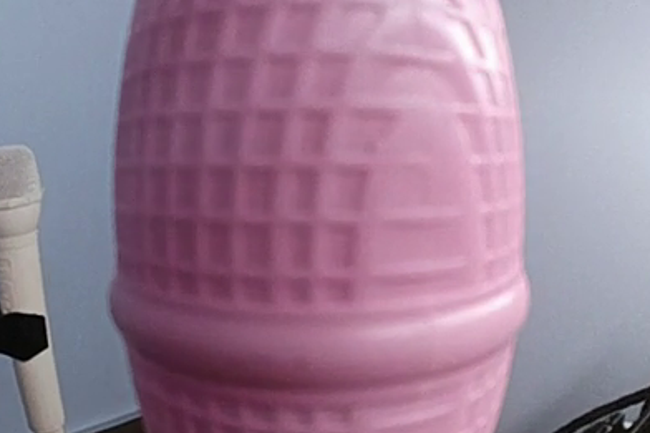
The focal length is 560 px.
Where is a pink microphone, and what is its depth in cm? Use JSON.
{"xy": [320, 291], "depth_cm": 4.2}
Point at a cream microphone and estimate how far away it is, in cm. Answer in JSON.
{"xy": [7, 199], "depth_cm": 31.1}
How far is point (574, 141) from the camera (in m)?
0.651
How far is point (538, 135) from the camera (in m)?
0.673
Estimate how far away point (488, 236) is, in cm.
4.6
